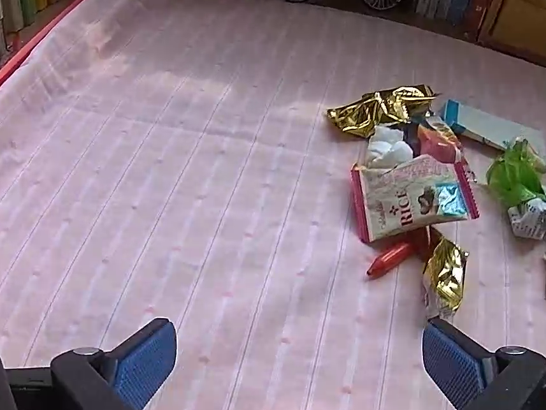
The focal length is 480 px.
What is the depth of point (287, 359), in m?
0.29
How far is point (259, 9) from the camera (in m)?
0.56
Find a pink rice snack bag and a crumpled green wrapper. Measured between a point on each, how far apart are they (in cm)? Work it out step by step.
Pink rice snack bag: at (411, 201), depth ≈ 34.4 cm
Crumpled green wrapper: at (542, 195), depth ≈ 37.0 cm
Gap across the image ≈ 12.4 cm
Depth gap = 37.0 - 34.4 = 2.6 cm
Total distance = sqrt(gap across the image^2 + depth gap^2) = sqrt(12.4^2 + 2.6^2) = 12.7 cm
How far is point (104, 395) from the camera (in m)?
0.08
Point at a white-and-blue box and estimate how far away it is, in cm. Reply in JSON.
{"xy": [491, 126], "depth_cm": 46.6}
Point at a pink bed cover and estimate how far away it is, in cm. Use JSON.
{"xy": [153, 192], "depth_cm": 35.6}
